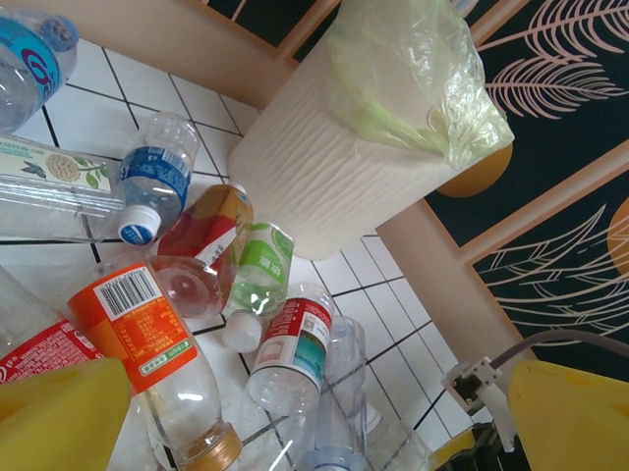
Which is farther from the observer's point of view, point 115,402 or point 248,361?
point 248,361

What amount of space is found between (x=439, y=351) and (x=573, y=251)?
298mm

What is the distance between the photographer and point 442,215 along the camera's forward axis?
2.662 feet

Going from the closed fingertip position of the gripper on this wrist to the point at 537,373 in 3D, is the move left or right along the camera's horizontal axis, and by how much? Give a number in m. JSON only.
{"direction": "right", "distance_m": 0.048}

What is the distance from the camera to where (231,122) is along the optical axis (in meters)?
0.633

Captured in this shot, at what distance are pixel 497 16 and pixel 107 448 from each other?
0.907 m

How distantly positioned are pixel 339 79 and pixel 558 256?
0.553m

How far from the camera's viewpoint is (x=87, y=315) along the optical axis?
0.802 ft

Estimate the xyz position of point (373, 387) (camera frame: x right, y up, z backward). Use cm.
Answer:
(7.7, -18.9, -48.9)

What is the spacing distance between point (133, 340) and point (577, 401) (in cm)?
23.7

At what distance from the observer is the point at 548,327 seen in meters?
0.711

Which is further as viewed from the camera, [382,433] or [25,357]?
[382,433]

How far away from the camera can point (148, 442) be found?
26.1 centimetres

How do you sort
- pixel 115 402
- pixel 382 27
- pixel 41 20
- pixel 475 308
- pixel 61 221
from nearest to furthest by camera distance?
pixel 115 402, pixel 61 221, pixel 382 27, pixel 41 20, pixel 475 308

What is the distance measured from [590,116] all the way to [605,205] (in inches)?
6.23

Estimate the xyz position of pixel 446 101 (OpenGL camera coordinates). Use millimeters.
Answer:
(123, 125, -355)

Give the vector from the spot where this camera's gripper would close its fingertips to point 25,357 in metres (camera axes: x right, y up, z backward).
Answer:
(-0.142, -0.025, -0.095)

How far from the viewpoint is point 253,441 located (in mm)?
322

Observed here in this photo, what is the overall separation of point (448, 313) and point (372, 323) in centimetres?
29.7

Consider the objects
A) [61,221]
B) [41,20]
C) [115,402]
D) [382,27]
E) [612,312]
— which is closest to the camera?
[115,402]

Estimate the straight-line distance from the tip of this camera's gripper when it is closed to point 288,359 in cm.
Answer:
24.1

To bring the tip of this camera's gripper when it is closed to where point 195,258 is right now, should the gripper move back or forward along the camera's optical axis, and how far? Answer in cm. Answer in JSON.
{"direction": "forward", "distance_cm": 20.0}

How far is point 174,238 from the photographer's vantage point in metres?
0.311

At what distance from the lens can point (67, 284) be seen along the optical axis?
0.940 ft

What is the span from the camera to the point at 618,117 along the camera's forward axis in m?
0.649

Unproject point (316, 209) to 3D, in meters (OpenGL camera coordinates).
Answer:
(0.005, 0.035, -0.477)
